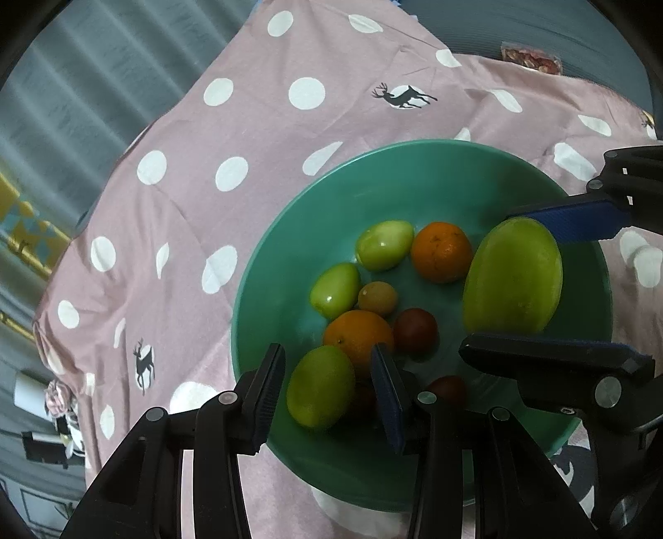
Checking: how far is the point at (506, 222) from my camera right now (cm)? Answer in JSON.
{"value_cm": 7}
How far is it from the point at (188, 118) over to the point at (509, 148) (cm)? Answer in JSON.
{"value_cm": 54}
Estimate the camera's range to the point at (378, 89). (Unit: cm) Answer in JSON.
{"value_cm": 35}
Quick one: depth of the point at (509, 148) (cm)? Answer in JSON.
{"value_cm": 21}
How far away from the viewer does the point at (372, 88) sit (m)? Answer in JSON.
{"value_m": 0.35}
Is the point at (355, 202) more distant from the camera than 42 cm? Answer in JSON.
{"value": false}
